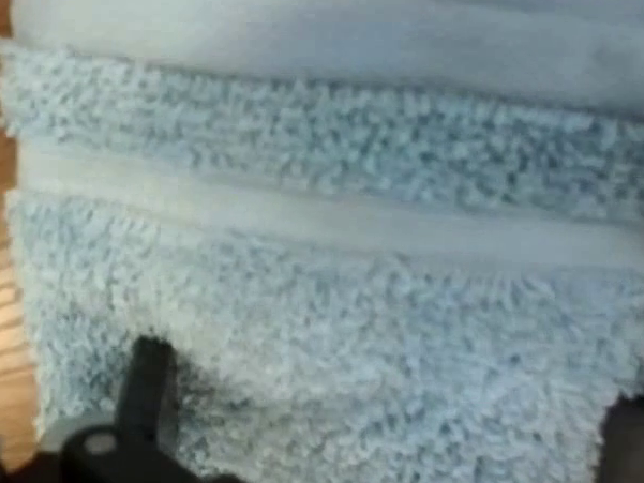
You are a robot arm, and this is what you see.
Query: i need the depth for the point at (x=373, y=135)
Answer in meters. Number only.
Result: 0.125
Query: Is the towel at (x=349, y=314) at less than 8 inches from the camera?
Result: yes
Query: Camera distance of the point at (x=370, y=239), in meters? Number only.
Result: 0.131
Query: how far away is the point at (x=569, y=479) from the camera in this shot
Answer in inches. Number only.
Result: 5.4
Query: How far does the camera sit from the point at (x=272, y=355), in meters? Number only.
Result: 0.137
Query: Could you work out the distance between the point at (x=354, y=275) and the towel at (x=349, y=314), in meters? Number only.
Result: 0.007
